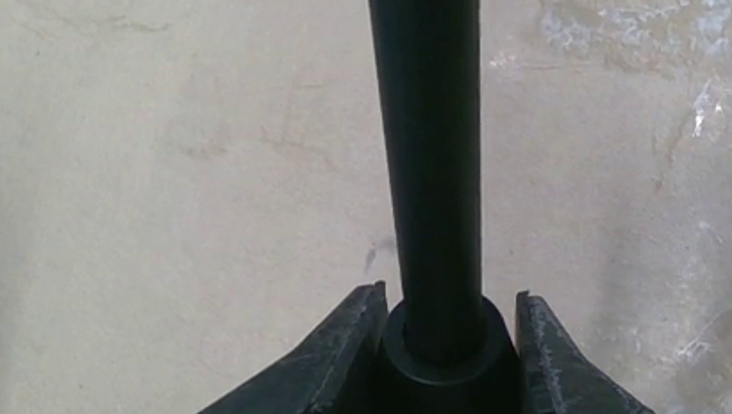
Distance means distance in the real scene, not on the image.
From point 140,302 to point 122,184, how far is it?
2.34 inches

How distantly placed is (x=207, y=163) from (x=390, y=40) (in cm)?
27.7

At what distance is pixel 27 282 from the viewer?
388 mm

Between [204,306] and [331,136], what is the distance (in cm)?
8.8

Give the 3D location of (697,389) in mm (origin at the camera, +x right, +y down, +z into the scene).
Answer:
(107, 59, 235)

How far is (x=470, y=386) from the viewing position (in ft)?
0.40

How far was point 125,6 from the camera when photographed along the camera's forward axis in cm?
41.2

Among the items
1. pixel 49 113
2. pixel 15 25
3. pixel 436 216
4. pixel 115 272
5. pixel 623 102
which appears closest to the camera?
pixel 436 216

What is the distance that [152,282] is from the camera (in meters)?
0.35

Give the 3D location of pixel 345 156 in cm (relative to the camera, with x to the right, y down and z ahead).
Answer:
(-0.7, -2.1, 32.4)

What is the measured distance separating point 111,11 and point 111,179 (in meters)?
0.10

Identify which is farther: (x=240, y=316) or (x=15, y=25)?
(x=15, y=25)

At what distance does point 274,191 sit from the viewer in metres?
0.34

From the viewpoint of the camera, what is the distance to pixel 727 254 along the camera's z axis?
0.24 metres

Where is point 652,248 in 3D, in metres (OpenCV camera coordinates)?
(0.099, 0.015, 0.254)

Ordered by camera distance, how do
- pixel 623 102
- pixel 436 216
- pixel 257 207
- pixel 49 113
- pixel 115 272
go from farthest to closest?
1. pixel 49 113
2. pixel 115 272
3. pixel 257 207
4. pixel 623 102
5. pixel 436 216

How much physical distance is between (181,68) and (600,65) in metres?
0.20

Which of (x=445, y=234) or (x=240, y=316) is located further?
(x=240, y=316)

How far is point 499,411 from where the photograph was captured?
127 millimetres

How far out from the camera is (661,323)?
0.25 m

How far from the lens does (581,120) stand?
0.914 ft

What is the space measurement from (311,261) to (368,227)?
0.092ft

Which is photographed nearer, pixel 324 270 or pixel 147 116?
pixel 324 270
